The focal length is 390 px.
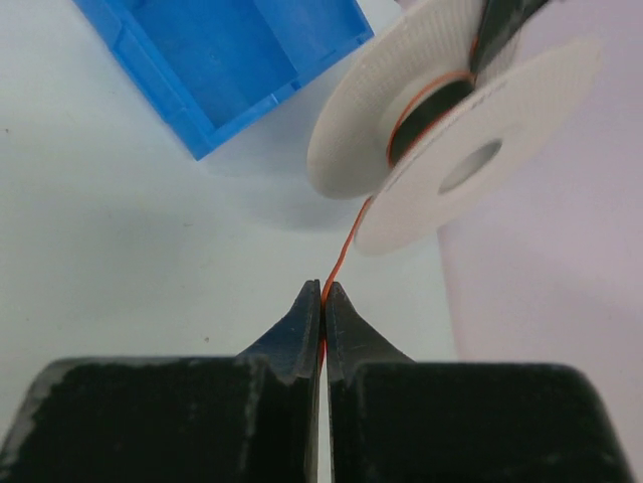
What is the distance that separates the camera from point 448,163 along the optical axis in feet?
0.804

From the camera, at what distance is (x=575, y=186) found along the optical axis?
1.833 feet

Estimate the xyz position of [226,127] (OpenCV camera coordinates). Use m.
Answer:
(-0.082, -0.096, 0.321)

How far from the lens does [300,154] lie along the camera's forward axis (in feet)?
1.587

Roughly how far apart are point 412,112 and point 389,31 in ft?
0.221

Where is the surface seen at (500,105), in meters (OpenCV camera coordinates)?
(0.094, -0.075, 0.210)

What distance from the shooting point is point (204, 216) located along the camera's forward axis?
1.223ft

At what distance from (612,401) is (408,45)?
0.556 m

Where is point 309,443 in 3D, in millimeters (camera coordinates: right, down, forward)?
(-3, 33, 64)

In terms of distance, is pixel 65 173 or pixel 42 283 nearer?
pixel 42 283

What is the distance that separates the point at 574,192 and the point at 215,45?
0.515m

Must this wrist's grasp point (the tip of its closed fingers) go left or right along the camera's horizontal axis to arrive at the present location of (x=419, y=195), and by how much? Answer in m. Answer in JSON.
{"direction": "right", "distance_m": 0.064}

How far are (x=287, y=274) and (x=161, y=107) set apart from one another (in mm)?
206

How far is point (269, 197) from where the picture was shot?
43.6 centimetres

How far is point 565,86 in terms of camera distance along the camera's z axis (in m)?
0.232

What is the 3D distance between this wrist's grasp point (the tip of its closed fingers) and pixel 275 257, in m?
0.282

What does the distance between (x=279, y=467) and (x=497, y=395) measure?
0.111 feet

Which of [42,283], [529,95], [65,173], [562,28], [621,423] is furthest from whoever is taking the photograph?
[562,28]

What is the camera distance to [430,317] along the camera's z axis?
62.5 cm

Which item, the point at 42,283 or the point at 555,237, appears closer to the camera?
the point at 42,283

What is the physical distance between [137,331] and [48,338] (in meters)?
0.059

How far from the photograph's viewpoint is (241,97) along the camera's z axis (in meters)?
0.428

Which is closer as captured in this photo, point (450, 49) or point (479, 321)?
point (450, 49)

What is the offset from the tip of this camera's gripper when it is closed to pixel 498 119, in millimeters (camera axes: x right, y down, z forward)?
(101, -89, 76)

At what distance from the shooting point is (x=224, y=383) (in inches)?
1.30

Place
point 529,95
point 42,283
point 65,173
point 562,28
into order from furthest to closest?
point 562,28 > point 65,173 > point 42,283 > point 529,95

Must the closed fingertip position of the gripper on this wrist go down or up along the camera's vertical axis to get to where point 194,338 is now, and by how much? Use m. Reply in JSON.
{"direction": "down", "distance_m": 0.066}
